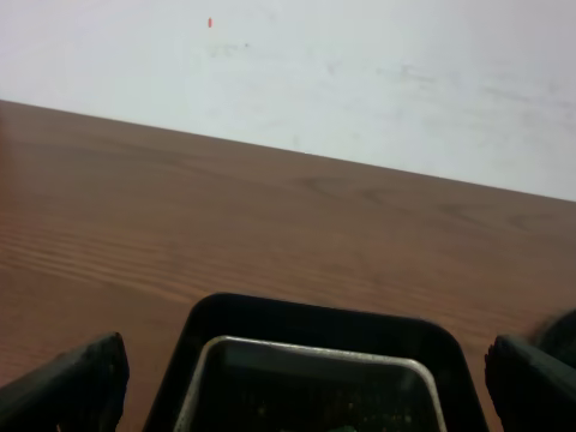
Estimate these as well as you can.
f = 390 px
[INFO] z offset pixel <101, 95> from pixel <197, 238>: 9 inches
[INFO] point-to-point distance pixel <251, 34>–pixel <235, 211>: 10 inches
[INFO] sensor-to-pixel <251, 34> distance: 21 inches
